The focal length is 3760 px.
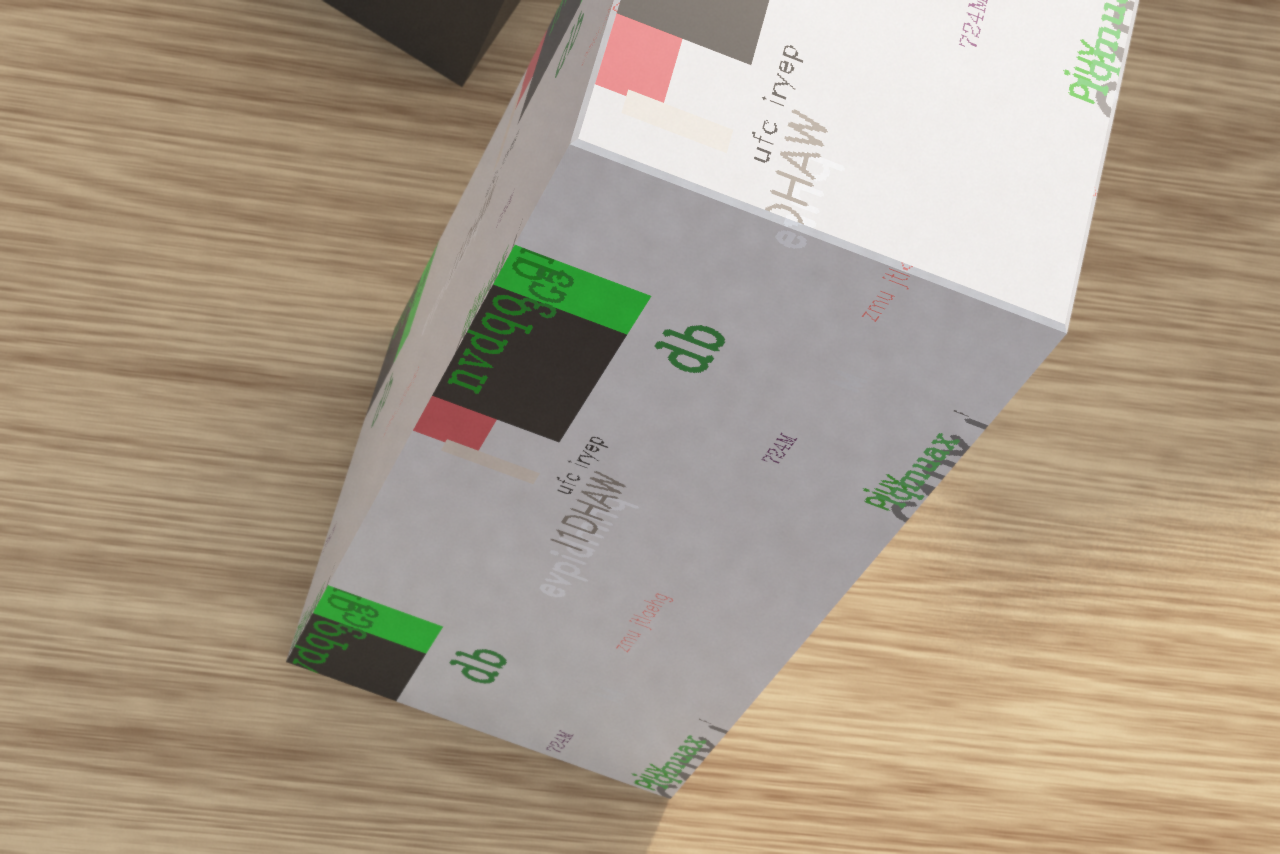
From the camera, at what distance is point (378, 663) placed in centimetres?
66.0

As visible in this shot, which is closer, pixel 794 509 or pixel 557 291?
pixel 557 291

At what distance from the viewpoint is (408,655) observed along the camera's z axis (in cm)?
65.5

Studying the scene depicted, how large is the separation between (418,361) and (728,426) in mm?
79

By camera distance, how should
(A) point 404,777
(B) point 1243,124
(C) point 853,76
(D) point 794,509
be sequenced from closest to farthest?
(C) point 853,76 < (D) point 794,509 < (A) point 404,777 < (B) point 1243,124

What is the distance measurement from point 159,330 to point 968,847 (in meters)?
0.177

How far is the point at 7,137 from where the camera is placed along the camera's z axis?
2.295ft

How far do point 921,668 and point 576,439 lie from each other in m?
0.151

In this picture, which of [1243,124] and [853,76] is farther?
[1243,124]

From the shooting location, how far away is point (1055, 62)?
0.539m

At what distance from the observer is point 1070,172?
0.531 meters

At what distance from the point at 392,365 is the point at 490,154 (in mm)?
59

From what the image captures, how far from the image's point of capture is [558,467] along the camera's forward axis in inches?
23.06

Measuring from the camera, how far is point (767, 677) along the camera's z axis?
0.629m

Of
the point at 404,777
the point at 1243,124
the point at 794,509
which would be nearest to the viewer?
the point at 794,509

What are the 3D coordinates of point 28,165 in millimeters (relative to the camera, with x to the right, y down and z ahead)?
(-114, -49, 698)

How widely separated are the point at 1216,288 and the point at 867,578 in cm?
10.8

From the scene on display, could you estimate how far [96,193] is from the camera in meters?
0.700

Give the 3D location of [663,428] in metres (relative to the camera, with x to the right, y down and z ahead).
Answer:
(0.004, 0.000, 0.568)

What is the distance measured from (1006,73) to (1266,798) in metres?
0.228

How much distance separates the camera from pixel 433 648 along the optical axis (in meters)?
0.650

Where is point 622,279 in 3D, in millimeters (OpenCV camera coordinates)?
(-2, -21, 535)

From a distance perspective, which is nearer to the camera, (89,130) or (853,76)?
(853,76)
